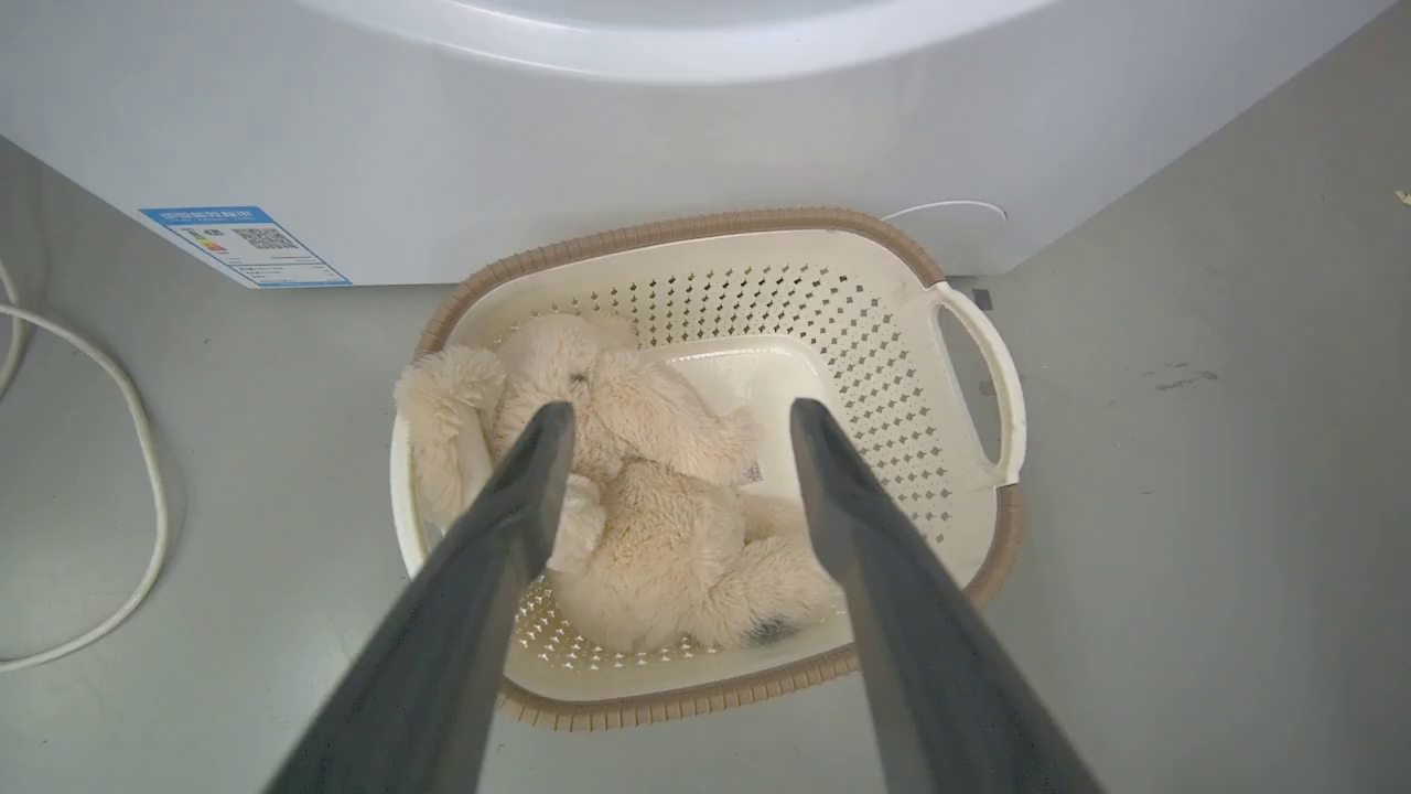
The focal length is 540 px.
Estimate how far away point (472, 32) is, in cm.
20.9
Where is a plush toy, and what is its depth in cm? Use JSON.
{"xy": [684, 553], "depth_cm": 28.8}
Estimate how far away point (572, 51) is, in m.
0.22
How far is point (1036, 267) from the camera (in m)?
0.50
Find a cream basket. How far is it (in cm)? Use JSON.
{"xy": [786, 301], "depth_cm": 39.8}
